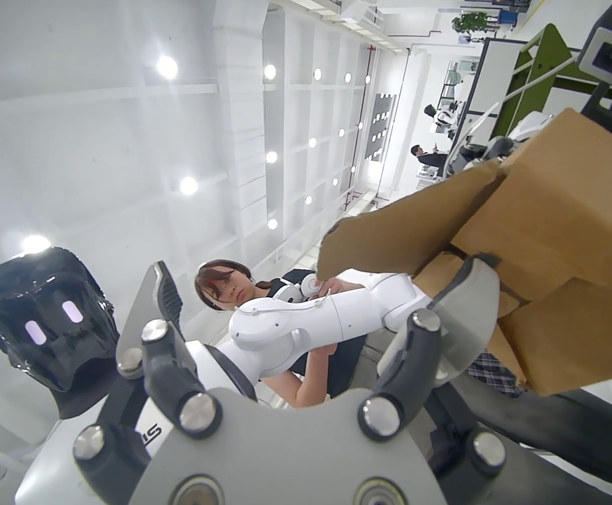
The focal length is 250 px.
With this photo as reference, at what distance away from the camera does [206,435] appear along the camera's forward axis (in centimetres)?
5.5

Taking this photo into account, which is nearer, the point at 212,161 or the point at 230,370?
the point at 230,370

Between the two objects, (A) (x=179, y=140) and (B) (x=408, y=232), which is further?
(A) (x=179, y=140)

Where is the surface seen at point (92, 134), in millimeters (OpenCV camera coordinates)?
(-2627, -1448, 2740)

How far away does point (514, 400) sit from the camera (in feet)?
1.683

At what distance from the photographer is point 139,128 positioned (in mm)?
3083

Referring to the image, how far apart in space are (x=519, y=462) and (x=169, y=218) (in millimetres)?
4267

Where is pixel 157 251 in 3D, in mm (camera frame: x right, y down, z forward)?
(-2330, -24, 3728)

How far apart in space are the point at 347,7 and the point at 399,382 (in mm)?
5689

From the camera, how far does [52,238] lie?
8.979 feet

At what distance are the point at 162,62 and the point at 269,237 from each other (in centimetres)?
330.4

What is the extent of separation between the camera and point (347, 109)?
5.548 meters

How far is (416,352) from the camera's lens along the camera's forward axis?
69mm

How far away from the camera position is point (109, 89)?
2704 millimetres

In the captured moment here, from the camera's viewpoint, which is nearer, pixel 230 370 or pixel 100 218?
pixel 230 370

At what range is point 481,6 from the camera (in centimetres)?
294.2

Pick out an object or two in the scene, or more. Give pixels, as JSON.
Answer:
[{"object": "carton", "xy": [553, 231]}]

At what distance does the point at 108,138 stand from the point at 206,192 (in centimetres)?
149.2
